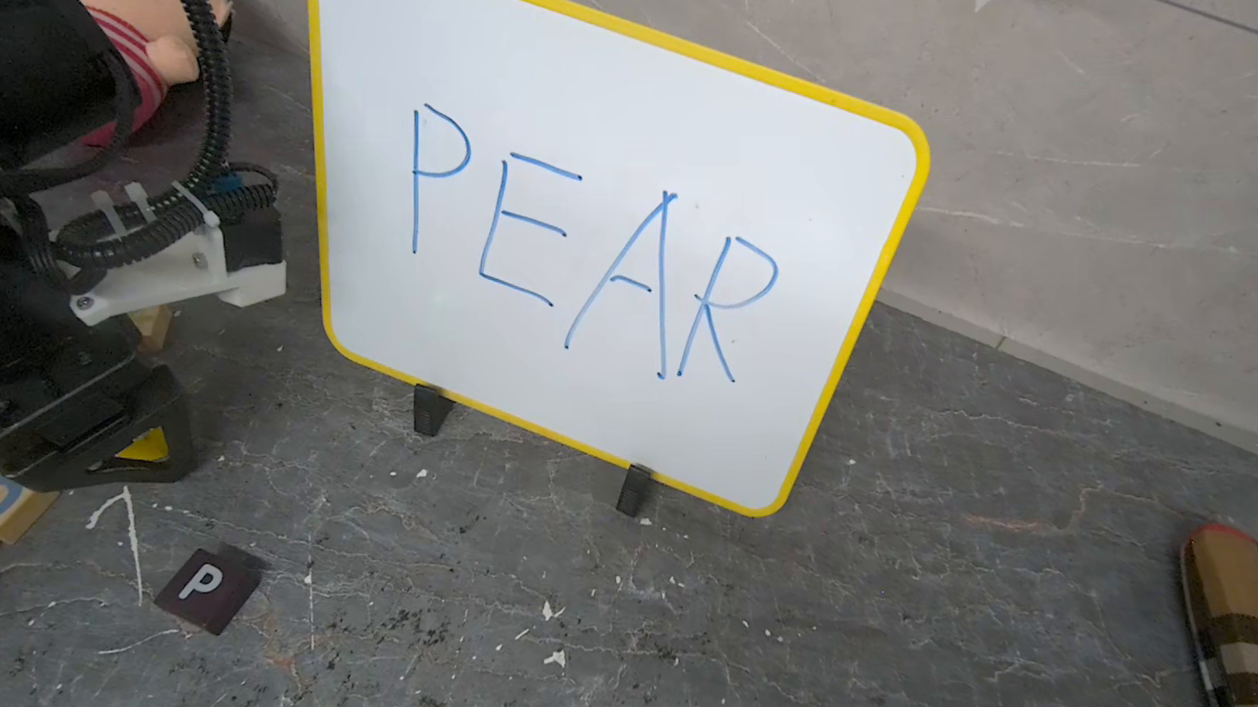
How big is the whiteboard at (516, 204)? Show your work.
Real size ≈ 29.7 cm
Endpoints: (316, 133), (859, 327)
Apparent size = √((859 - 316)² + (327 - 133)²) = 577 px
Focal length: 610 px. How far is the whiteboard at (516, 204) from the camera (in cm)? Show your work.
Depth = focal length × real size / apparent size = 610 × 29.7 / 577 = 31.4 cm
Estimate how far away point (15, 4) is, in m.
0.198
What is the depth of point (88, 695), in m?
0.284
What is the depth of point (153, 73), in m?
0.455
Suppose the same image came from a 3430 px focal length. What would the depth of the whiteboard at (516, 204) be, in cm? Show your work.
Depth = focal length × real size / apparent size = 3430 × 29.7 / 577 = 176.6 cm
